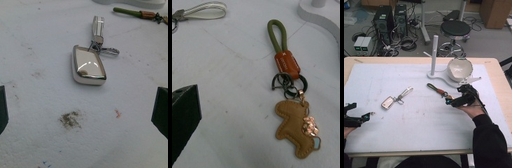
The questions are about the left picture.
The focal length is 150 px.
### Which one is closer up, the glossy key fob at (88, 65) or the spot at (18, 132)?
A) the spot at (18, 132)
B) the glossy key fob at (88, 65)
A

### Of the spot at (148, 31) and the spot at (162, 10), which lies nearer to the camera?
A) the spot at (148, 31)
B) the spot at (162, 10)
A

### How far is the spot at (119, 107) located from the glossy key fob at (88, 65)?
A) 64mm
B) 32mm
A

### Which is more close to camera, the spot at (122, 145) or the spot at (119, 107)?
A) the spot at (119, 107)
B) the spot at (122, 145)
B

